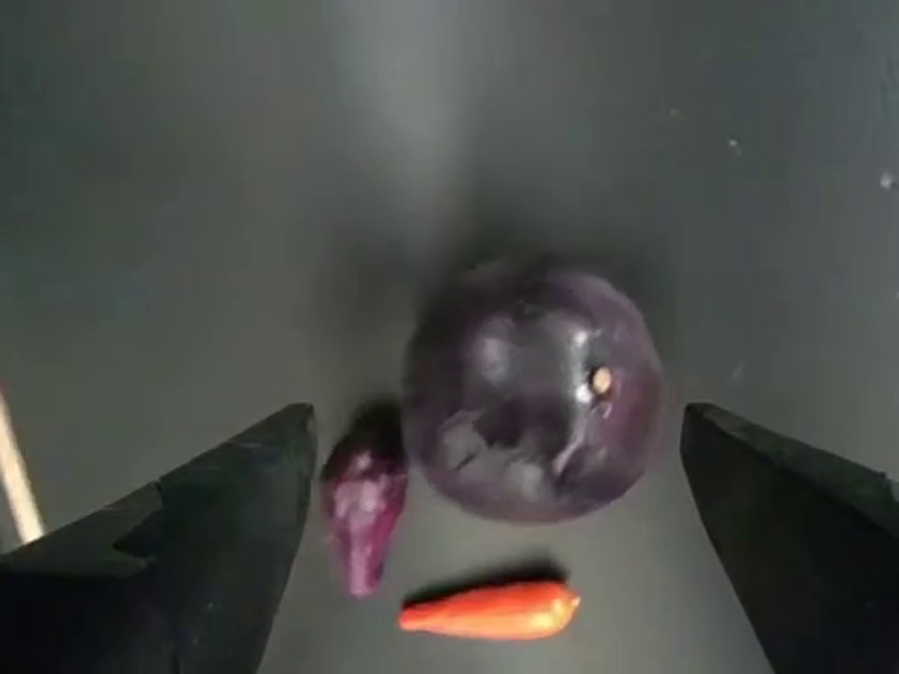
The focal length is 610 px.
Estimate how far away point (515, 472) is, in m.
0.14
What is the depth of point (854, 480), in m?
0.07
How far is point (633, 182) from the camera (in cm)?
17.6
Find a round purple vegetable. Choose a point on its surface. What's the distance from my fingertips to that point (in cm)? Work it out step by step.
Where the fingertips would meet: pixel (515, 436), depth ≈ 10.9 cm
Round purple vegetable: pixel (534, 390), depth ≈ 13.3 cm
Ahead = object depth − fingertip depth = 13.3 − 10.9 = 2.4 cm
Right of the fingertips ≈ 0.7 cm
Down from the fingertips ≈ -0.6 cm
Total distance = √(ahead² + right² + down²) = √(2.4² + 0.7² + (-0.6)²) = 2.6 cm
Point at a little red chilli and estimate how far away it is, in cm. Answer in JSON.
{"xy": [491, 609], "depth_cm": 19.0}
